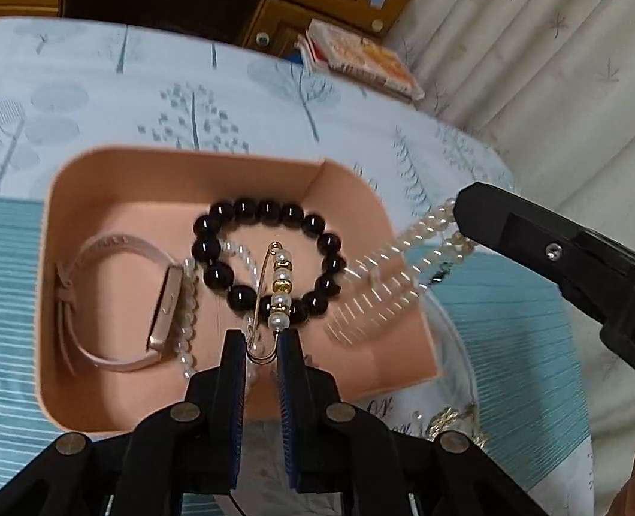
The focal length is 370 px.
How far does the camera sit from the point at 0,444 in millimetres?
100

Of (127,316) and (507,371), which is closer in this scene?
(127,316)

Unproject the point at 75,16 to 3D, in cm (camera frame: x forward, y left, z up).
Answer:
(67.5, 62.5, 66.6)

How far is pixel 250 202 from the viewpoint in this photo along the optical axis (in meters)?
0.21

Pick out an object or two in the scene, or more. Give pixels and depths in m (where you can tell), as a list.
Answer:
- pink tray [113,183]: 0.163 m
- black bead bracelet [217,276]
- gold safety-pin brooch [274,289]
- pink-strapped watch [130,304]: 0.161 m
- pearl chain [381,285]

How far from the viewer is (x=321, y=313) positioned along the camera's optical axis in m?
0.21

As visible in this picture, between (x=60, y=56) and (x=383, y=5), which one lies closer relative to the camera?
(x=60, y=56)

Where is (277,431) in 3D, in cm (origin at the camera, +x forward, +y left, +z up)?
(17.0, 1.8, -8.7)

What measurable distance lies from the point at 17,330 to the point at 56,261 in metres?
0.04

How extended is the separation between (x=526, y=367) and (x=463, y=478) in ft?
0.99

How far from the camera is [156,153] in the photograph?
15.9cm

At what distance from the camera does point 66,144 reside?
18.1cm

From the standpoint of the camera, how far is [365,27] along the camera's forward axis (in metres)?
0.83

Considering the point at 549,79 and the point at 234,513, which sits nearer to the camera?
the point at 234,513

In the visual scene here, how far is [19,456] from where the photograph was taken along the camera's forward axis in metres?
0.10

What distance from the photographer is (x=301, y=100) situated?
314 mm

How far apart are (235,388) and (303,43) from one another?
81.1 centimetres

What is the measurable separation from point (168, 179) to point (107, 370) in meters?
0.10
